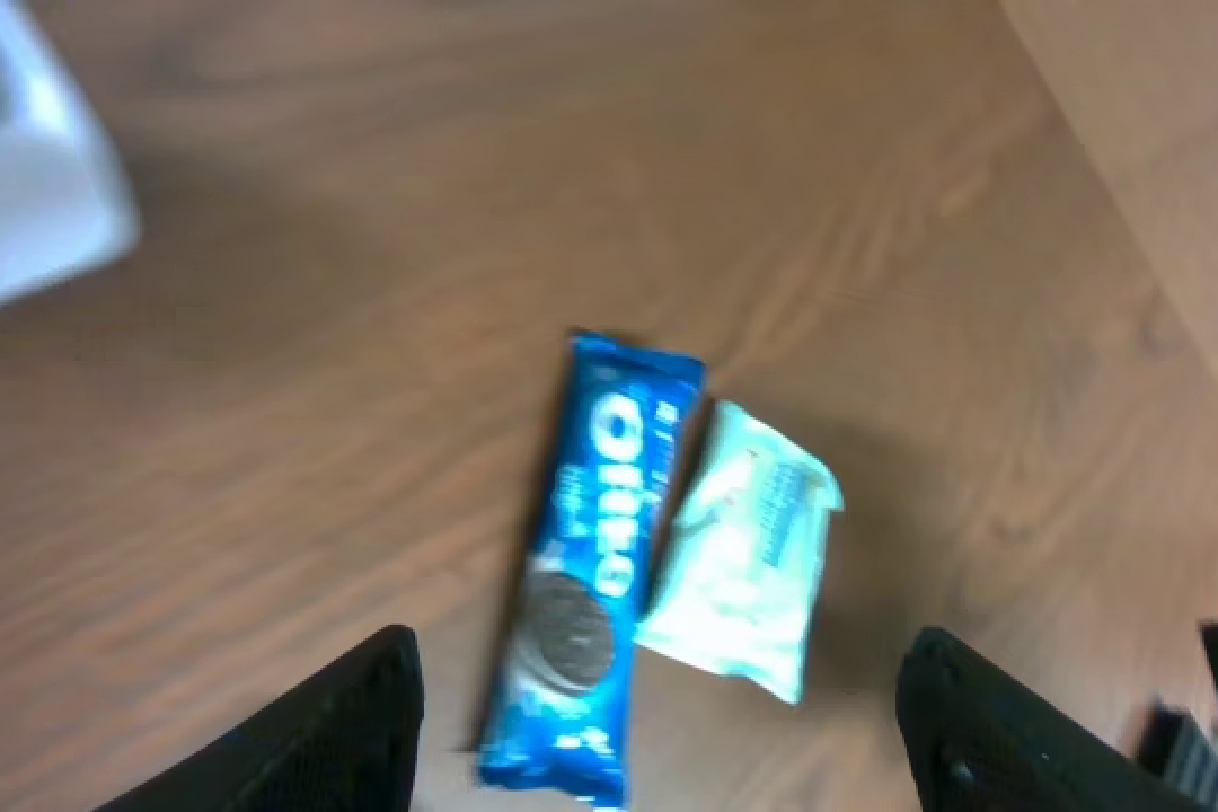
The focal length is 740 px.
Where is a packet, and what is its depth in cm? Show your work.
Pixel: (729, 616)
Endpoints: (715, 674), (791, 442)
Size in pixels = sqrt((791 - 715)^2 + (674 - 442)^2) = 244 px
True size ≈ 11.6 cm
Depth = focal length * true size / size in pixels = 740 * 11.6 / 244 = 35.2 cm
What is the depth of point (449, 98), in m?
0.355
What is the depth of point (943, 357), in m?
0.507
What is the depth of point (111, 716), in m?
0.235
